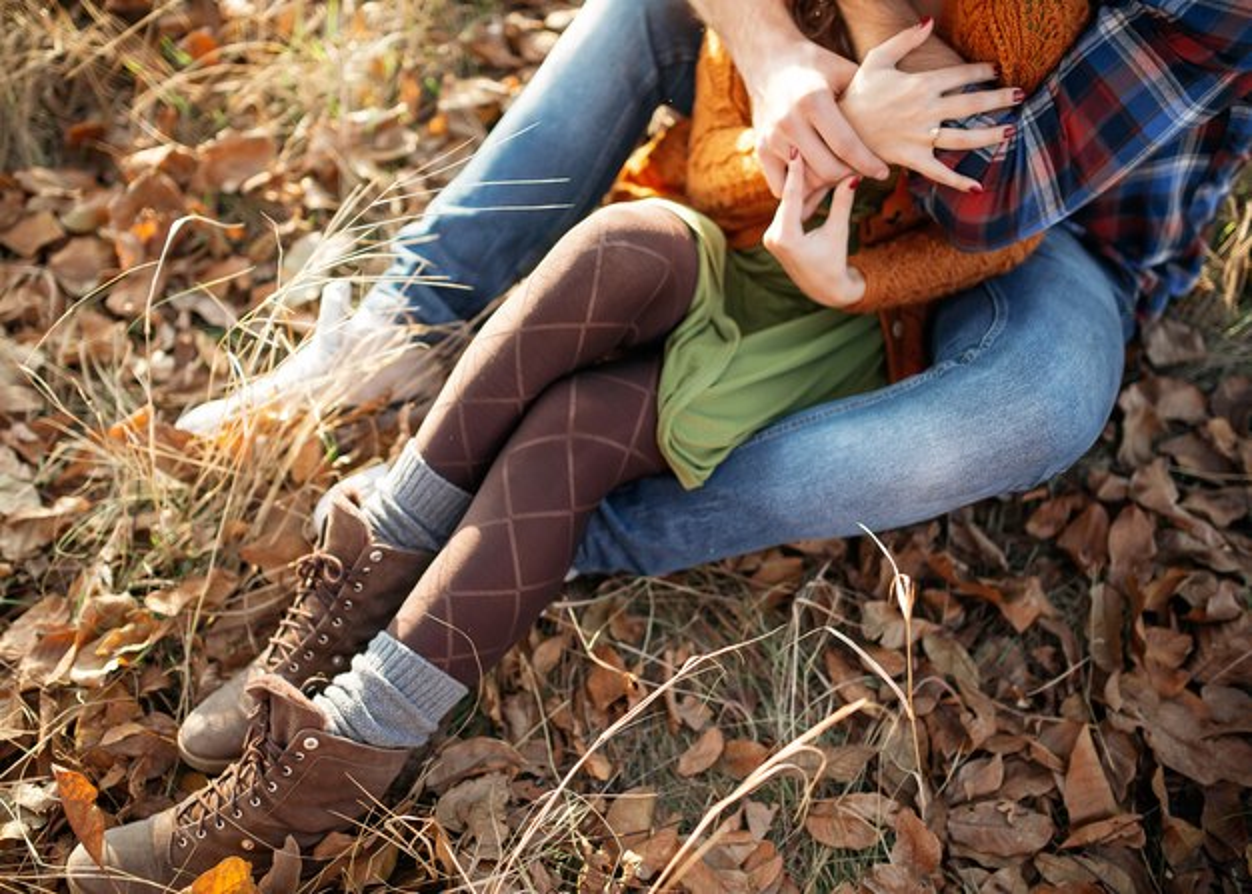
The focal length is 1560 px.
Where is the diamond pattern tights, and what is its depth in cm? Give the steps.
Pixel: (547, 431)
Endpoints: (439, 667), (651, 207)
Size in the image = sqrt((651 - 439)**2 + (667 - 207)**2) = 507 px
True size ~ 38.9 cm
Depth = focal length * true size / size in the image = 1560 * 38.9 / 507 = 119.7 cm
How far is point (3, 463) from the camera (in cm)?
138.9
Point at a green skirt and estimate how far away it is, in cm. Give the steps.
Pixel: (753, 355)
Endpoints: (665, 457), (805, 295)
Size in the image = sqrt((805 - 665)**2 + (457 - 295)**2) = 214 px
True size ~ 17.4 cm
Depth = focal length * true size / size in the image = 1560 * 17.4 / 214 = 126.8 cm
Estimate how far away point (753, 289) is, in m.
1.318
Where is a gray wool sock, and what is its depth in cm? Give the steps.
Pixel: (389, 697)
Endpoints: (317, 705), (469, 691)
Size in the image = sqrt((469 - 317)**2 + (705 - 691)**2) = 153 px
True size ~ 11.4 cm
Depth = focal length * true size / size in the image = 1560 * 11.4 / 153 = 116.2 cm
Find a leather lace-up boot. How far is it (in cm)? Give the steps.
Pixel: (311, 629)
Endpoints: (191, 763), (387, 547)
Size in the image = sqrt((387 - 191)**2 + (763 - 547)**2) = 292 px
True size ~ 22.8 cm
Depth = focal length * true size / size in the image = 1560 * 22.8 / 292 = 121.8 cm
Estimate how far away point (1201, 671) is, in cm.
129.5
